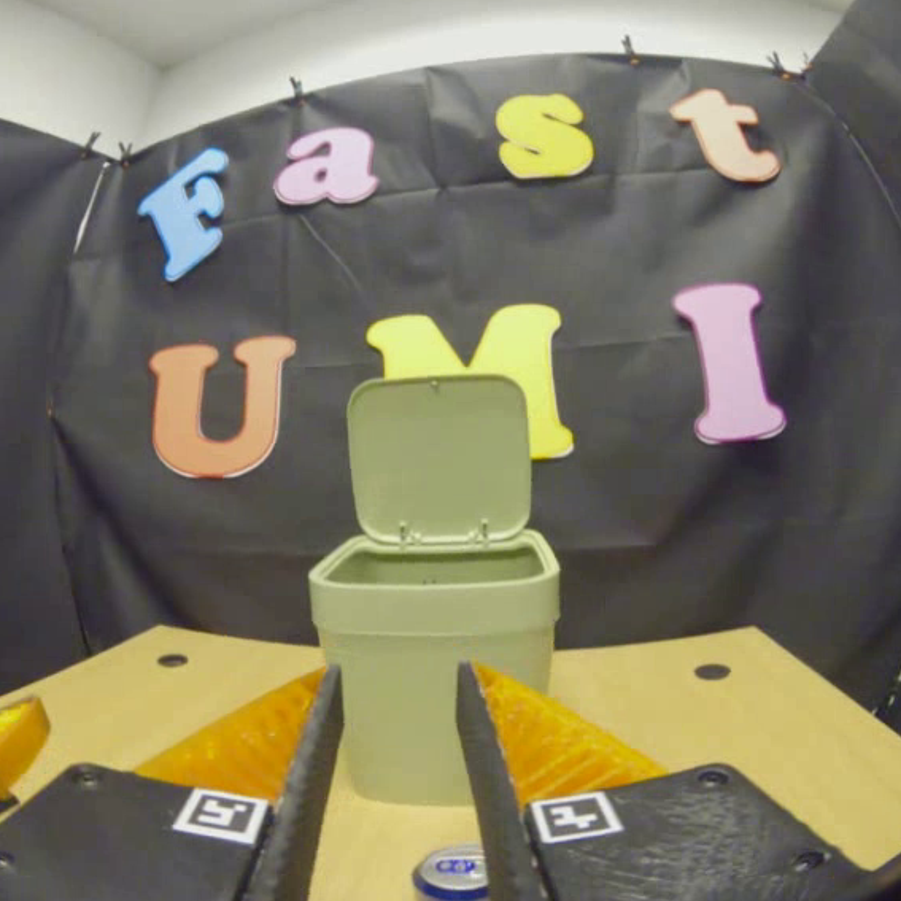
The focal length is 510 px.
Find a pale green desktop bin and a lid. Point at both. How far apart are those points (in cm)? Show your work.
Pale green desktop bin: at (434, 591), depth: about 36.0 cm
Lid: at (434, 428), depth: about 53.4 cm
Offset across the image: about 14.4 cm
Depth offset = 53.4 - 36.0 = 17.4 cm
Total distance = sqrt(offset across the image^2 + depth offset^2) = sqrt(14.4^2 + 17.4^2) = 22.6 cm
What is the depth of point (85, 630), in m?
0.93
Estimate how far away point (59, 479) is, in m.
0.93
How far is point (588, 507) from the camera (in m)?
0.81
